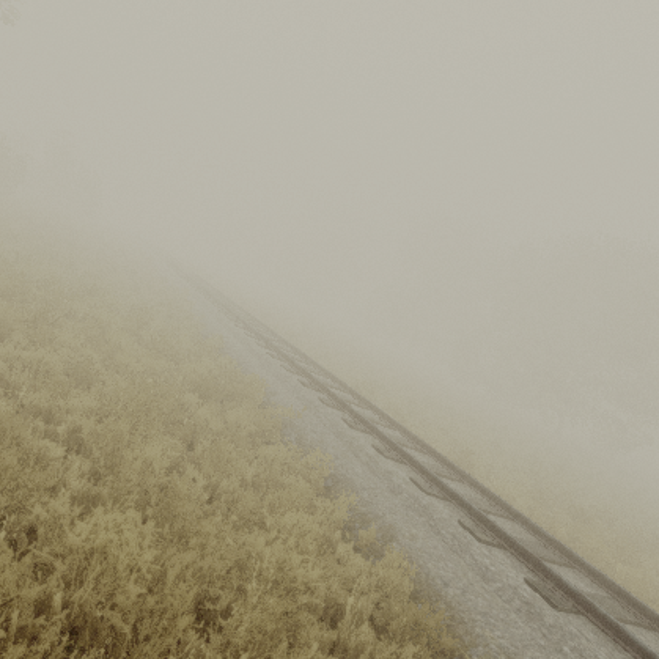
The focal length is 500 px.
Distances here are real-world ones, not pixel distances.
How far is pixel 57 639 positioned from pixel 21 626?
0.28 meters

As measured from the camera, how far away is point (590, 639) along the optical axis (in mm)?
6335

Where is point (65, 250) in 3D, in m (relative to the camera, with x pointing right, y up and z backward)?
(-10.83, 3.21, -19.12)

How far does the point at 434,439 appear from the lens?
15662 mm

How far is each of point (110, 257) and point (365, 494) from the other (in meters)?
20.2

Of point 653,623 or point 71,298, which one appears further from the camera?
point 71,298

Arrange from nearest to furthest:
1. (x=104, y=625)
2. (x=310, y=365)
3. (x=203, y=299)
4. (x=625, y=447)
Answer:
(x=104, y=625) → (x=310, y=365) → (x=203, y=299) → (x=625, y=447)

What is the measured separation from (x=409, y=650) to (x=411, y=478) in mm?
4350

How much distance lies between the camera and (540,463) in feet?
63.9

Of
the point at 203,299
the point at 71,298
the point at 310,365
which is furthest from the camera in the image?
the point at 203,299

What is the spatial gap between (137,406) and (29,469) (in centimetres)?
212

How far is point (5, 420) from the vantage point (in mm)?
4614

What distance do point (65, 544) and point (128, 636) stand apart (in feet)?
2.63

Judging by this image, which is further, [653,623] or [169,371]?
[169,371]

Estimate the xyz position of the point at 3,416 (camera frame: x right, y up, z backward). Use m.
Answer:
(-3.16, -0.84, -4.58)

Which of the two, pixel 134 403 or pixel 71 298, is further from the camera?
pixel 71 298

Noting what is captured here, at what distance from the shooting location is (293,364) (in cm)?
1481

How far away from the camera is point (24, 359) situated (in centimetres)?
694

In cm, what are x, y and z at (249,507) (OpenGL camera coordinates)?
(-93, -198, -577)
